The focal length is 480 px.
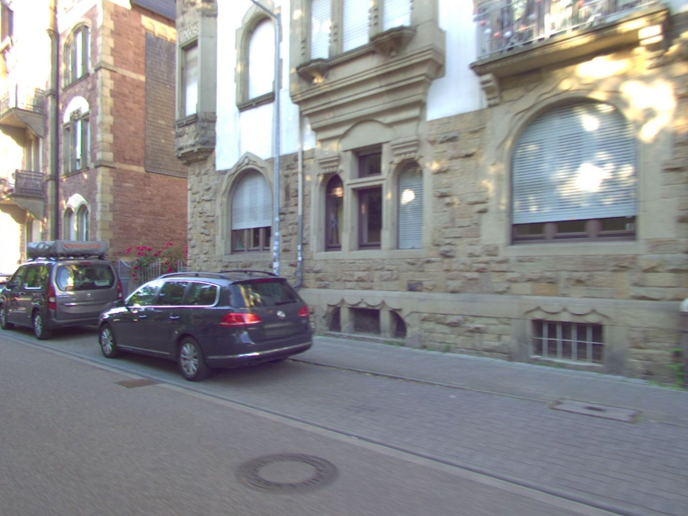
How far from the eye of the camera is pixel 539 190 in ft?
24.9

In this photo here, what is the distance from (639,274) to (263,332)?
511cm

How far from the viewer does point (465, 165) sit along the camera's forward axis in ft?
26.7

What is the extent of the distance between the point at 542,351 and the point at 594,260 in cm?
156

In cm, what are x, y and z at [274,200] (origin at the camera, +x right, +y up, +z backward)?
(-167, 131, -1128)

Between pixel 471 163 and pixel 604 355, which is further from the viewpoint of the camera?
pixel 471 163

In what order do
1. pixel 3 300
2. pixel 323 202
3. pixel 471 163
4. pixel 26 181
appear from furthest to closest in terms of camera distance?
1. pixel 26 181
2. pixel 3 300
3. pixel 323 202
4. pixel 471 163

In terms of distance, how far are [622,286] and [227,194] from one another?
9.21 metres

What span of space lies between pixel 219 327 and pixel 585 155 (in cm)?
580

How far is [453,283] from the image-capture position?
26.9 ft

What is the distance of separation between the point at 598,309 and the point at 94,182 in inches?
677

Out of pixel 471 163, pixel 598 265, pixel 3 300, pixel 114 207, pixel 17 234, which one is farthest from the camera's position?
pixel 17 234

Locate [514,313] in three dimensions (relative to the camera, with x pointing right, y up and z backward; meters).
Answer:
(2.65, -0.84, -7.48)

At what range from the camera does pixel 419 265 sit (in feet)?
28.4

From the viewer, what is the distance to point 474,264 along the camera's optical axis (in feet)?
26.3

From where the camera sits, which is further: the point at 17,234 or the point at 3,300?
the point at 17,234

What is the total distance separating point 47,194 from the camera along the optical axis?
65.8ft

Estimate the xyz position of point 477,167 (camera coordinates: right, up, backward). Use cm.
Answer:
(220, 146, -801)

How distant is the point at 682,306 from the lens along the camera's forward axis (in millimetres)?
6165

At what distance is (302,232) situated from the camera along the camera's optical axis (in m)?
10.5

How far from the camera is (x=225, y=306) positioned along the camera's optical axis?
20.8ft

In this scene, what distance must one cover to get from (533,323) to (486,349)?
0.86 meters

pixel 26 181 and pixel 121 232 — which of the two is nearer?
pixel 121 232
